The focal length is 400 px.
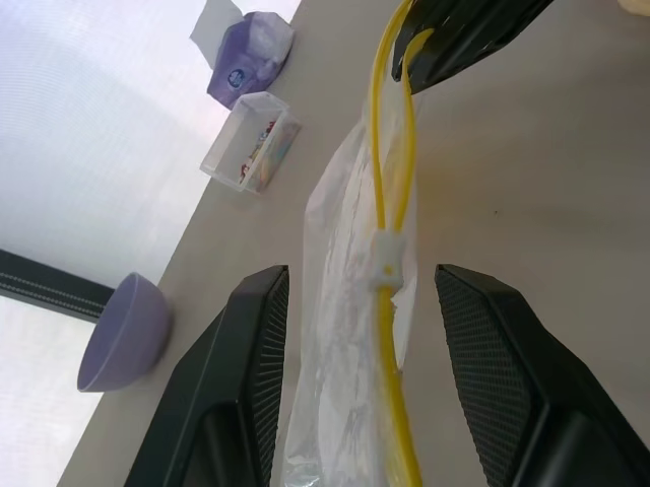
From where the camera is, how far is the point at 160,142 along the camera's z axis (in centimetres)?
75.2

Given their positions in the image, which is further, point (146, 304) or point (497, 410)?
point (146, 304)

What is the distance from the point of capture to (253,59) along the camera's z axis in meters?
0.558

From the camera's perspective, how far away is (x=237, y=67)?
0.568 metres

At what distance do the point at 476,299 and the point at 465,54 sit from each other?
92 mm

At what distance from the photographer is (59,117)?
67.1 centimetres

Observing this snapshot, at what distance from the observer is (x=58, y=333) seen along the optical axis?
0.729 m

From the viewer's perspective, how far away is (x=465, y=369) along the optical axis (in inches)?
3.41

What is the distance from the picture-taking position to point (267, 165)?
426 millimetres

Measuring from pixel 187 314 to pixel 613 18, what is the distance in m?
0.449

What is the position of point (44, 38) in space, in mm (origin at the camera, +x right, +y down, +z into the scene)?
(-453, -336, 630)

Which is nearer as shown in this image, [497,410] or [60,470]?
[497,410]

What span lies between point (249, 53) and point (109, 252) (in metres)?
0.465

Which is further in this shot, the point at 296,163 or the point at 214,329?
the point at 296,163

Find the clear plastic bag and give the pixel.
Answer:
(350,304)

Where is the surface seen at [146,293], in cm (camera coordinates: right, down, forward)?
(-21.5, 5.6, 47.6)

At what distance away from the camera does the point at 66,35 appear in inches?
25.21

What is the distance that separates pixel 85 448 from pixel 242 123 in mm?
519
